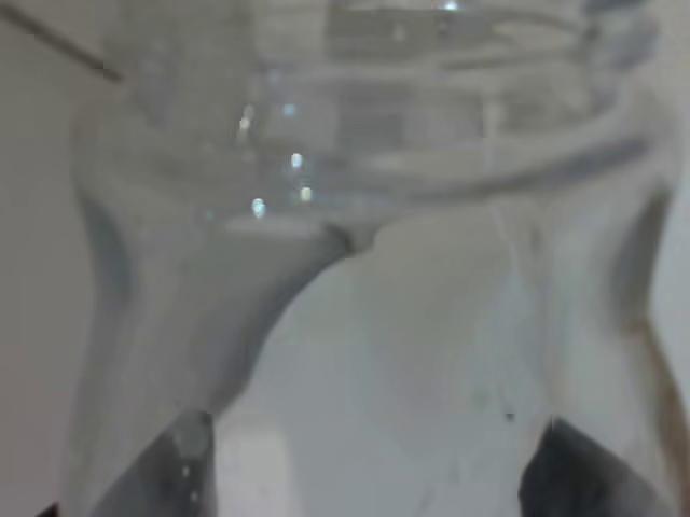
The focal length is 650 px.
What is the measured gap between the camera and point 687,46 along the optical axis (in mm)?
258
